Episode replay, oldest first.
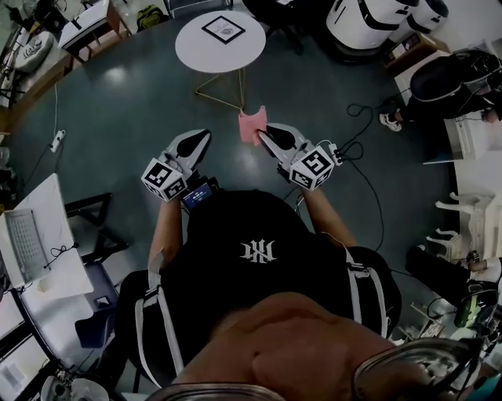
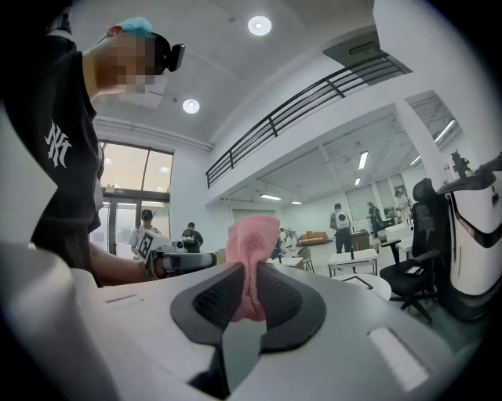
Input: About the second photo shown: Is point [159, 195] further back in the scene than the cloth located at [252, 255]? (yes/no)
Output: yes
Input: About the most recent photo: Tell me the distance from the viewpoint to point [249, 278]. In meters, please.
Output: 0.10
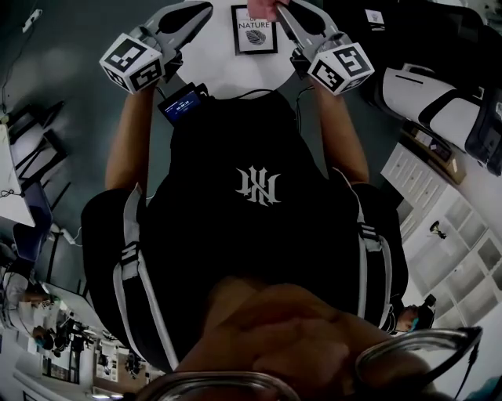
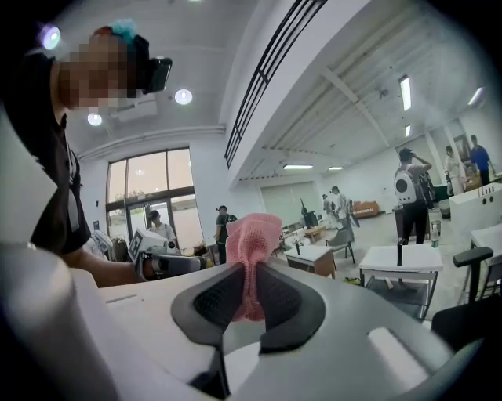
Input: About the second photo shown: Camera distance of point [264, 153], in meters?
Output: 2.35
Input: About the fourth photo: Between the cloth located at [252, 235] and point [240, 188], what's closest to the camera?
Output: cloth located at [252, 235]
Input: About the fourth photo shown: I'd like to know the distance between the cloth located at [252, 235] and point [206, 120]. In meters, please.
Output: 5.32
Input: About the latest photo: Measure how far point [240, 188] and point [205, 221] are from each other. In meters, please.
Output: 1.69
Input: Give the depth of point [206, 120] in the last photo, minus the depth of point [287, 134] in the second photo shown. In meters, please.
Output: 1.92
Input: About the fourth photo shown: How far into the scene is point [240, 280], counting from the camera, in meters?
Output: 0.10
